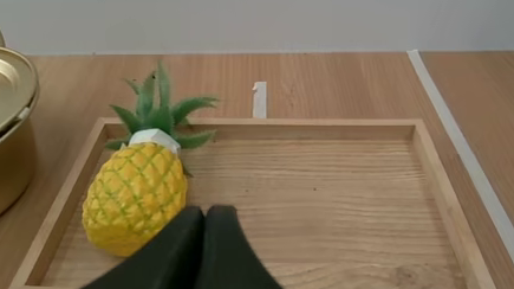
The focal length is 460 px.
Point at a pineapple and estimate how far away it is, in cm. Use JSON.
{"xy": [136, 192], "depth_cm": 24.8}
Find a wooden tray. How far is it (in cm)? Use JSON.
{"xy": [352, 216], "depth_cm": 30.2}
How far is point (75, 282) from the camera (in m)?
0.265
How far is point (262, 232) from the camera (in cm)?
29.2
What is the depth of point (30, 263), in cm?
25.7
